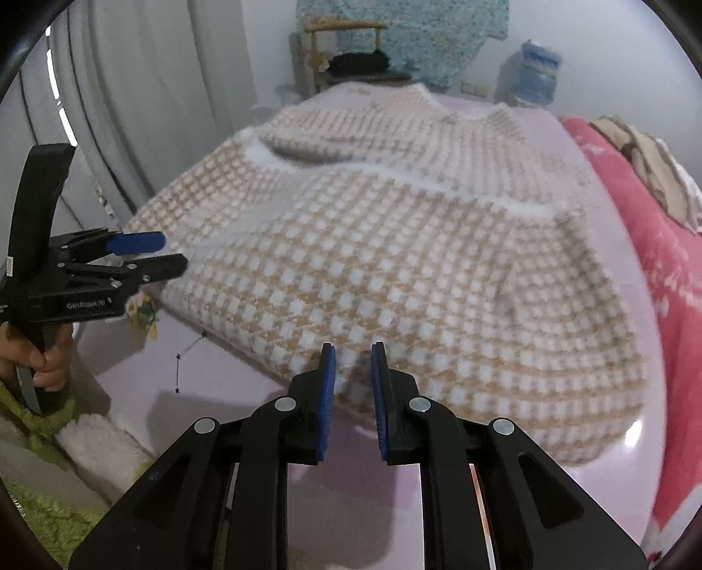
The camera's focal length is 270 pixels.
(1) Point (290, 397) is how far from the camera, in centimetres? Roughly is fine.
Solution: 8 centimetres.
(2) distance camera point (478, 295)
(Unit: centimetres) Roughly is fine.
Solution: 15 centimetres.
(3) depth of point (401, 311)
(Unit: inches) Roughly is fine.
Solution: 5 inches.
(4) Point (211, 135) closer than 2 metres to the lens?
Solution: Yes.
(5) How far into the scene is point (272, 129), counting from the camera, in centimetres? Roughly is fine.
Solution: 29 centimetres.
